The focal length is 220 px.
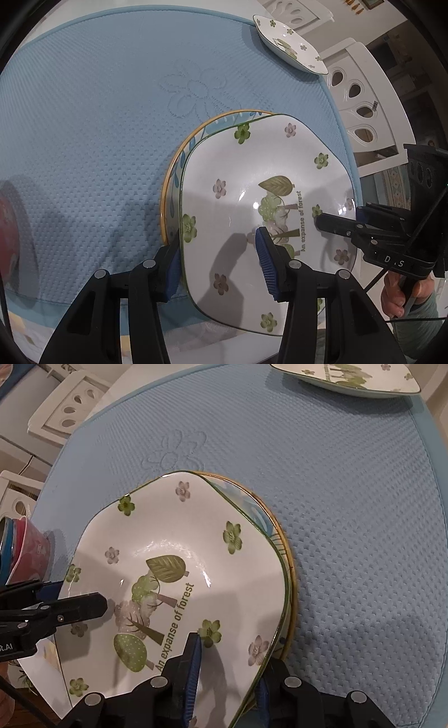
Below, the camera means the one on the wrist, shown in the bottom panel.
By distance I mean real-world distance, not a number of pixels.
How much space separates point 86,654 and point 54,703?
0.649 feet

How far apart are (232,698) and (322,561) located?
3.99 inches

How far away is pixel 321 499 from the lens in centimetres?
15.2

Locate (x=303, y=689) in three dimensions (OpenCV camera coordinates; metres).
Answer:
(0.030, 0.051, 0.064)

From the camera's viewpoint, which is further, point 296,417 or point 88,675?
point 296,417

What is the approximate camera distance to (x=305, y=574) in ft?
0.455

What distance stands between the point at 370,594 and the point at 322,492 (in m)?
0.081

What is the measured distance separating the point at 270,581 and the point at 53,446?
2.529 feet

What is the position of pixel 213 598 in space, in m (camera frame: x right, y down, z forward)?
(-0.006, 0.031, 0.127)

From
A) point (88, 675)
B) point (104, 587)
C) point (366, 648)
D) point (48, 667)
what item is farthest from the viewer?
point (48, 667)

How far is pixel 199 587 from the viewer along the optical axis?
0.136m

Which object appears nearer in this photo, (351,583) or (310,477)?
(351,583)

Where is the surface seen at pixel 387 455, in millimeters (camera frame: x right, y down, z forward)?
(140, -86, 143)

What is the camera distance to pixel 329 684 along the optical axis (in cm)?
10.7

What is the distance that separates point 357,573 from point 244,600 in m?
0.080

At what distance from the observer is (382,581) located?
118 mm

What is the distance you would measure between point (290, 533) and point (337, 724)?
123mm

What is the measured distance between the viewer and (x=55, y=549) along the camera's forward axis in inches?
11.00

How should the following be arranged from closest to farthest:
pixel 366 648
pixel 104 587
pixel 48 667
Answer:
pixel 366 648 < pixel 104 587 < pixel 48 667

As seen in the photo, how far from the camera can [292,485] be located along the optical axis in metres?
0.164

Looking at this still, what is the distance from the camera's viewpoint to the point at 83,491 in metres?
0.293

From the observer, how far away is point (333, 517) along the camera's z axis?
0.474 feet

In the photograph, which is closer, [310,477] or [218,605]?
[218,605]
